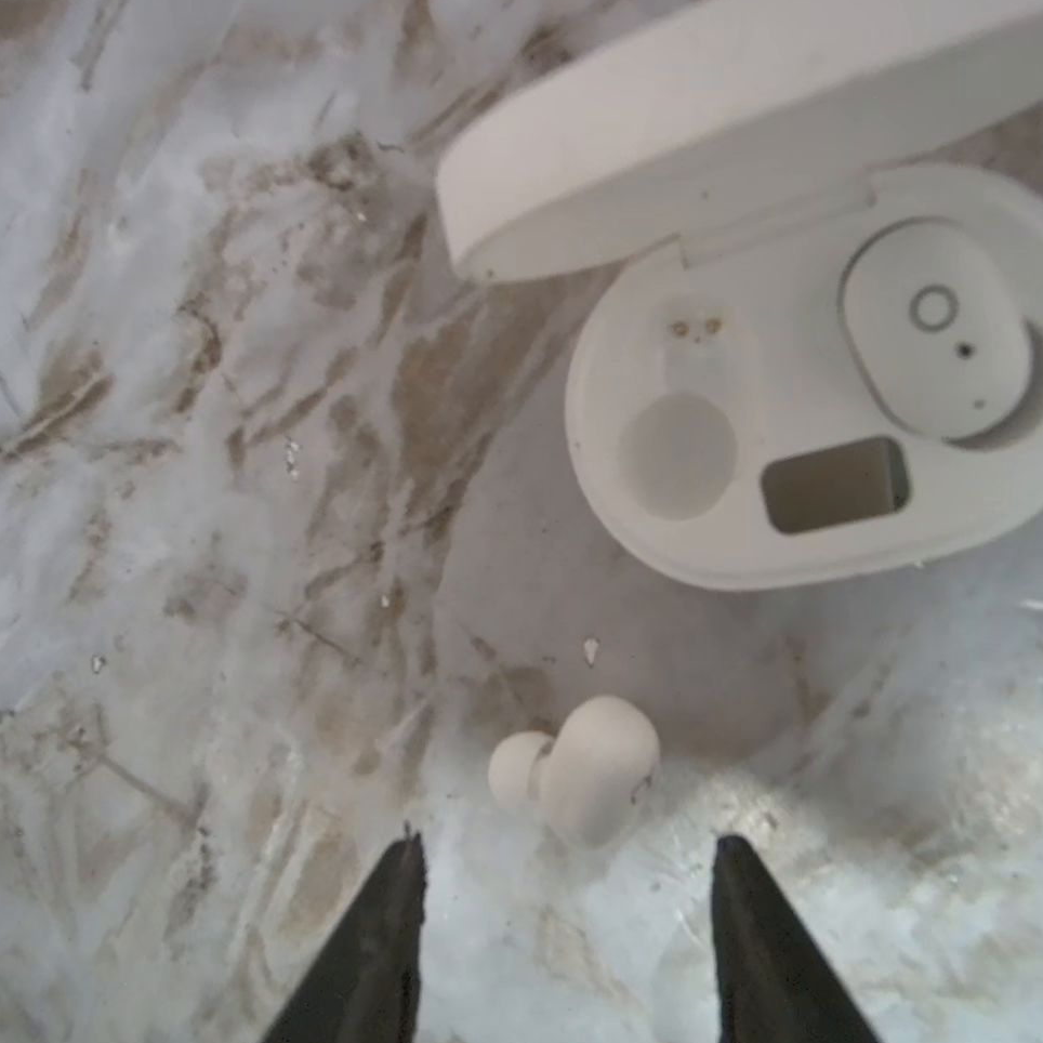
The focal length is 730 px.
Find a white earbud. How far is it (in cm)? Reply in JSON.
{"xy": [575, 779], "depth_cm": 10.4}
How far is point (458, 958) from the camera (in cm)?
13.2
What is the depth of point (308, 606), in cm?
12.9
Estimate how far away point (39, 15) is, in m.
0.126
